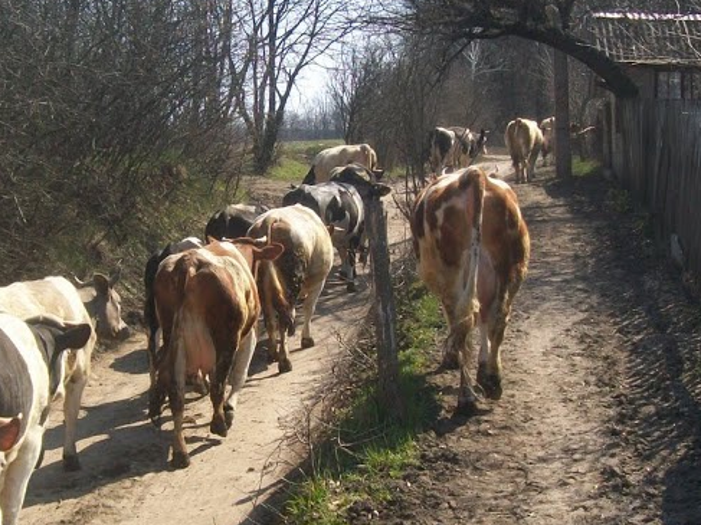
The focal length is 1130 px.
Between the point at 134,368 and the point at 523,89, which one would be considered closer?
the point at 134,368

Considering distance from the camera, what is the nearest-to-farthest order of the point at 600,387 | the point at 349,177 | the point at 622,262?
the point at 600,387, the point at 622,262, the point at 349,177

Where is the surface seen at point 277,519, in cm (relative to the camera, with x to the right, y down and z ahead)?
(-46, 162, 710)

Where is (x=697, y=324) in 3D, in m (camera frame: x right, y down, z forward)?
(3.25, 0.58, 10.86)

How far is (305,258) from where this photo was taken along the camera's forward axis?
12665 mm

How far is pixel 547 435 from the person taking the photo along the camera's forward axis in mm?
8175

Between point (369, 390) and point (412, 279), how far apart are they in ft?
17.3

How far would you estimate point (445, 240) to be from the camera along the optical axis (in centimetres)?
949

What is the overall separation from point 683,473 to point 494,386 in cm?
222

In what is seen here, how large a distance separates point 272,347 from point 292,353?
103 cm

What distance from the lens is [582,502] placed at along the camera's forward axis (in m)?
6.79

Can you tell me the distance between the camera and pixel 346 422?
845 cm

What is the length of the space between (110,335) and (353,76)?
74.0ft

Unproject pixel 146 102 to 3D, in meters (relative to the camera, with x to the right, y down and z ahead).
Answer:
(-2.96, -2.31, 16.25)

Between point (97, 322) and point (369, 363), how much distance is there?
3029 millimetres

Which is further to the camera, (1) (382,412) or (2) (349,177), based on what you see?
(2) (349,177)

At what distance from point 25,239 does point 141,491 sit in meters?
5.62

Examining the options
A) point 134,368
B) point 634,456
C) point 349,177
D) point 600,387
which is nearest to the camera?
point 634,456

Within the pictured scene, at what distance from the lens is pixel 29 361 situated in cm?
705

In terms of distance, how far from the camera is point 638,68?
2671 centimetres

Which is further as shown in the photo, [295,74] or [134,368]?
[295,74]

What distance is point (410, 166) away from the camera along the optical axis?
74.0 ft

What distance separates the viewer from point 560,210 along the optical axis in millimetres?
20989
